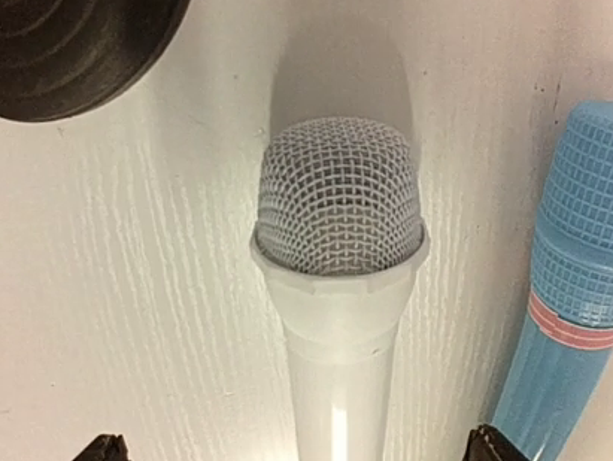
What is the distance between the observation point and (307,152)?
12.3 cm

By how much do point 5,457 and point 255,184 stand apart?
23.1 cm

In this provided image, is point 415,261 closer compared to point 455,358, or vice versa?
point 415,261

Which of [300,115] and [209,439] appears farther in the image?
[209,439]

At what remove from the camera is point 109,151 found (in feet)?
0.53

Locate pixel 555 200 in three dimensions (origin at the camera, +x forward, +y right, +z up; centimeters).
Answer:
(13.6, 7.2, 0.8)

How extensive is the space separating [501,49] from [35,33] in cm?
14.2

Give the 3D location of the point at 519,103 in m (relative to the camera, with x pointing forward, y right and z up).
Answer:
(0.150, 0.068, 0.040)

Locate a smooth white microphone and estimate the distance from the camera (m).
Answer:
[336,290], 0.125 m

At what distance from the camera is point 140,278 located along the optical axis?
184mm

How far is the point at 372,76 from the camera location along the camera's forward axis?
0.488 feet

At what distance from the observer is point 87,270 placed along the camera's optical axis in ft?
0.60

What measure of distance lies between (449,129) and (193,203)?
0.287 feet

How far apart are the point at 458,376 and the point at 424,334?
0.091ft

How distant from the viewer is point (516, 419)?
0.17 meters

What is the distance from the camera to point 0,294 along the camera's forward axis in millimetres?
192

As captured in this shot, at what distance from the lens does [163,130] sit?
159mm

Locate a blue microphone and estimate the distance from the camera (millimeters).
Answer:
(597,246), 127 millimeters
